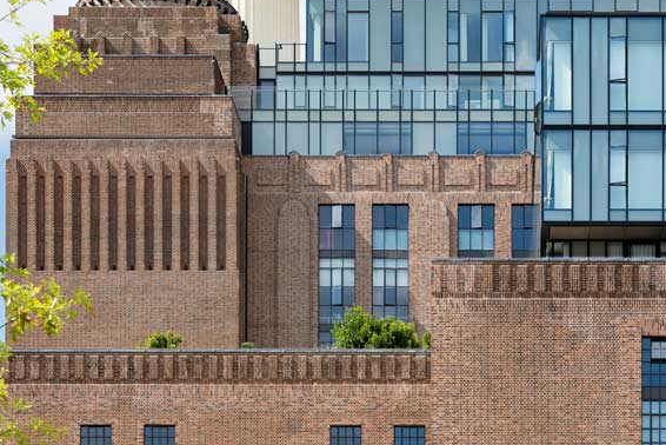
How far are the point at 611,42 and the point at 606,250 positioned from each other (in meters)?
9.05

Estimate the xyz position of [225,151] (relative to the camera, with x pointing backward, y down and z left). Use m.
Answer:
(-70.62, -3.36, 5.08)

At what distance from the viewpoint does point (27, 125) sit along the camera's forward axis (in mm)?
70458

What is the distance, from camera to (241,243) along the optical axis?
7306 cm

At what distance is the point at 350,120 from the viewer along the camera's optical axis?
77537 mm

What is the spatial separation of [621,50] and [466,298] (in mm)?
14815

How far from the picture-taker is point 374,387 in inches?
2205

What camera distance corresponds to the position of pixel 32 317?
28.3m

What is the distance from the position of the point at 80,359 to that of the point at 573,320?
18.5m

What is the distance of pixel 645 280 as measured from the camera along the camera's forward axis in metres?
50.6

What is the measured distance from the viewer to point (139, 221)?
69887 mm

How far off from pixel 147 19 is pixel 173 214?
1306 centimetres

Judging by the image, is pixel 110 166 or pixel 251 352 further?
pixel 110 166

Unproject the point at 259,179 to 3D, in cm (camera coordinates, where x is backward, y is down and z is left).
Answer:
(-7504, -215, 368)

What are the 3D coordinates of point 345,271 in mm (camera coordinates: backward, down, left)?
(-74758, 2430, -614)

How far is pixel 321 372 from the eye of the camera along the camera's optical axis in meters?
56.0

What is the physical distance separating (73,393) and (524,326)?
1724 cm

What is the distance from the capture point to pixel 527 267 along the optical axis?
165 ft

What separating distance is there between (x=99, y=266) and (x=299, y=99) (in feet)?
49.4

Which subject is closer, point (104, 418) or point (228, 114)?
point (104, 418)
